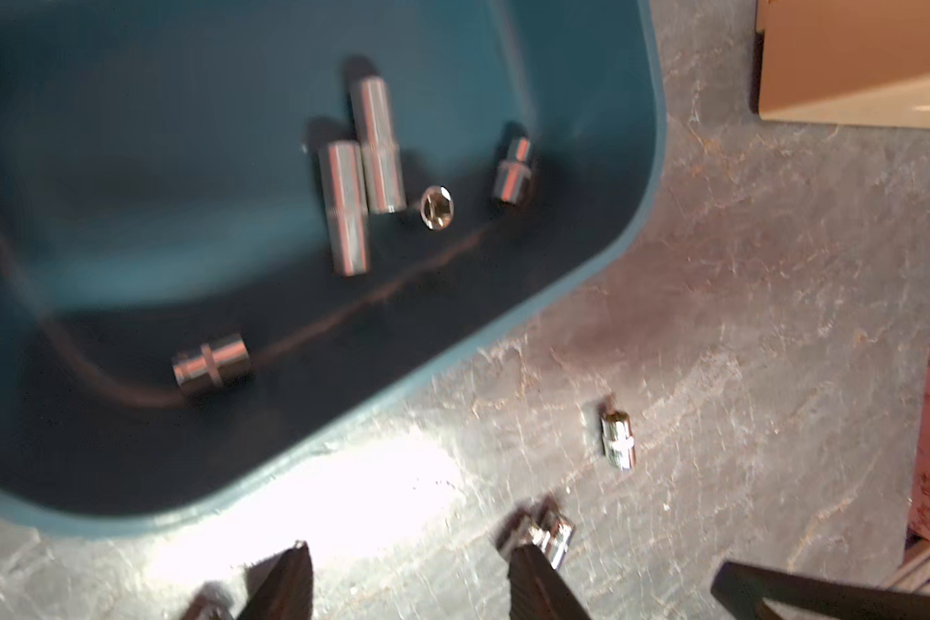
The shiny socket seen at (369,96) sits 15.3 centimeters from the gripper's fingertips.
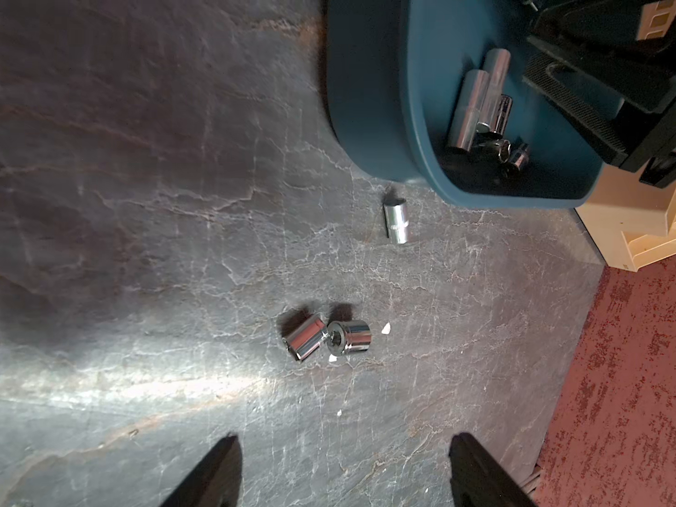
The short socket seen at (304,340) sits 7.3 centimeters from the gripper's fingertips.
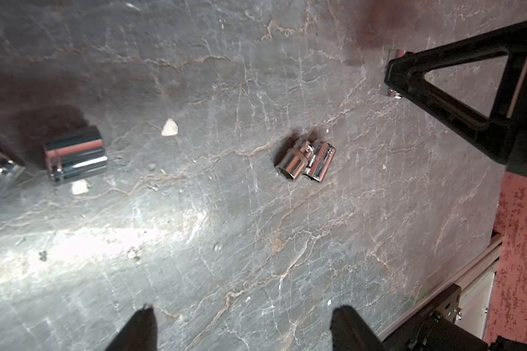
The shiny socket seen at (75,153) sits 8.5 centimeters from the gripper's fingertips.
